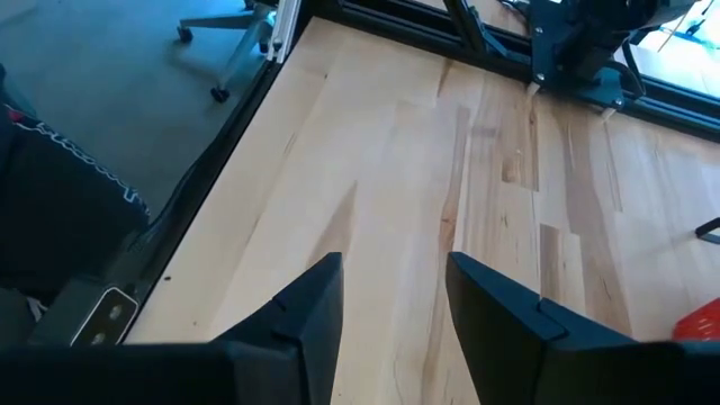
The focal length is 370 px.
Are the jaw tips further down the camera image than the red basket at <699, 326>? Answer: No.
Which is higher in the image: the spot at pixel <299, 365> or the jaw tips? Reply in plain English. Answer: In the image, the jaw tips appear higher than the spot at pixel <299, 365>.
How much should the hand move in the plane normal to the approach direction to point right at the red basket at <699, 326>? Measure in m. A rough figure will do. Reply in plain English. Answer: Aligning the claw with the red basket at <699, 326> in the end effector's frame takes 0.27 meters right and 0.15 meters down.
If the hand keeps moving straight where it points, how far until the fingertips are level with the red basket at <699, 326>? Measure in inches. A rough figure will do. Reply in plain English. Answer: In the gripper's forward direction, the gap from the tips to the red basket at <699, 326> measures 6 inches.
